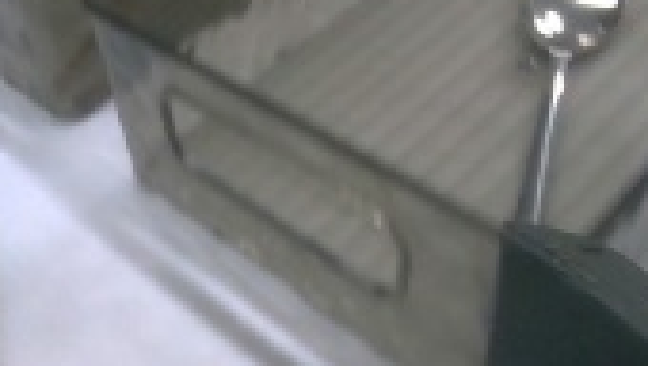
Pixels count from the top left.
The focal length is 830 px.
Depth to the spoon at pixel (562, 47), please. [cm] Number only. 31.7
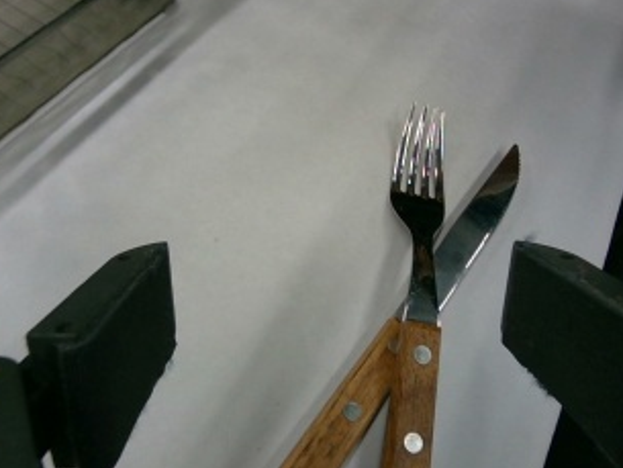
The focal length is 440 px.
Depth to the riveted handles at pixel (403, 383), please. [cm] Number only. 14.2
